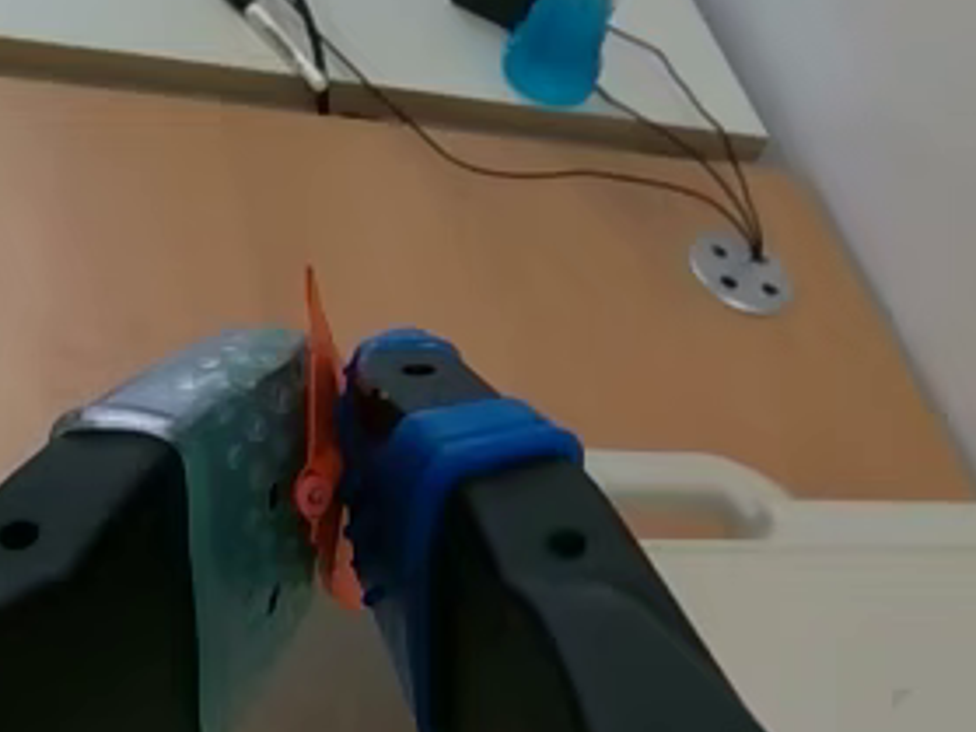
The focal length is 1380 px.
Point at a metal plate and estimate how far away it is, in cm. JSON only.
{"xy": [750, 285], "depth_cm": 88.9}
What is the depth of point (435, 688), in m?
0.106
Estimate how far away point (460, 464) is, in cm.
10.2
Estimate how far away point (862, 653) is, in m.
0.407
